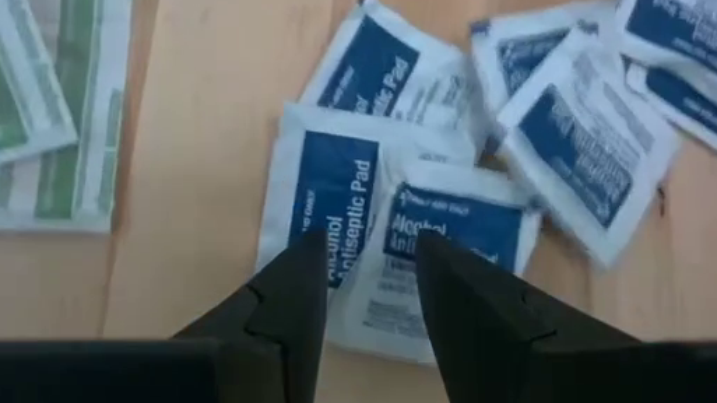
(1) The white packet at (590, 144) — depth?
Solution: Roughly 12.7 centimeters.
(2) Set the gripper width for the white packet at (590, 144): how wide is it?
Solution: Roughly 5.1 centimeters.
